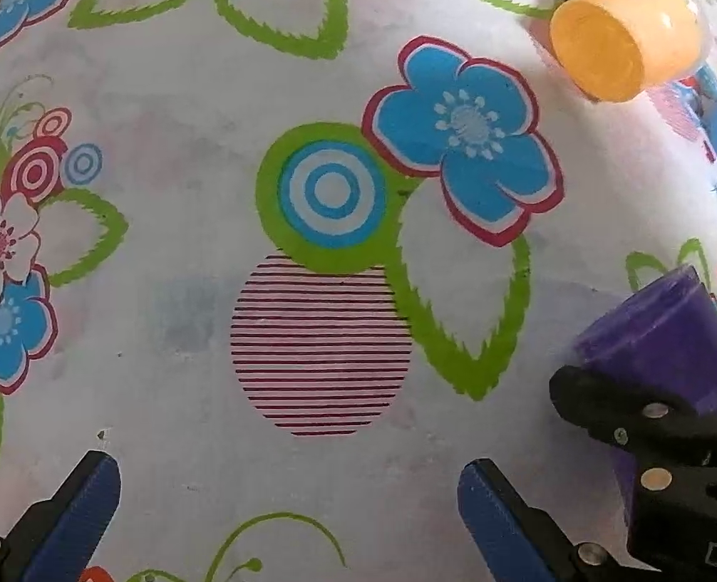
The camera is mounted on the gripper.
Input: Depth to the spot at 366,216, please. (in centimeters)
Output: ~14.9 cm
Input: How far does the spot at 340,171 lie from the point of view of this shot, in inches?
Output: ~5.9 in
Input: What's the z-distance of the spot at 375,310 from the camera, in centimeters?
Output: ~14.3 cm
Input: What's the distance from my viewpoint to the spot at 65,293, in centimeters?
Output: ~12.3 cm
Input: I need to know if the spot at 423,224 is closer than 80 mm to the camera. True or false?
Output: false
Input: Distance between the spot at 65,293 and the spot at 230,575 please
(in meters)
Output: ~0.111 m
